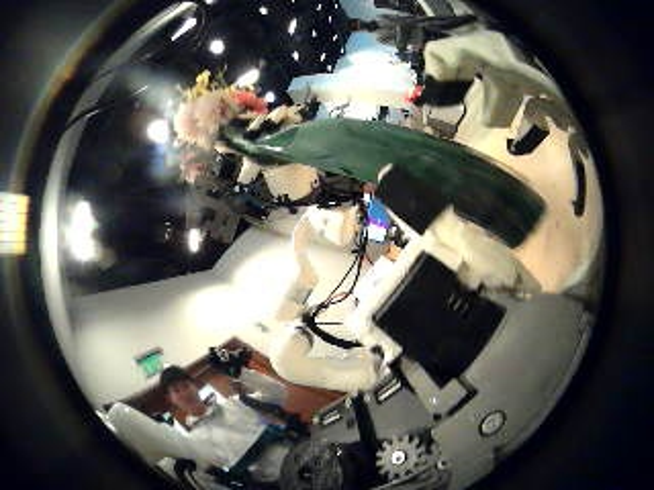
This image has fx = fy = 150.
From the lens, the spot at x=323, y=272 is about 2.56 m away.
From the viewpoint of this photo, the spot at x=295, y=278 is 0.37 m away.
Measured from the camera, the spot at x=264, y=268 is 2.53 m away.
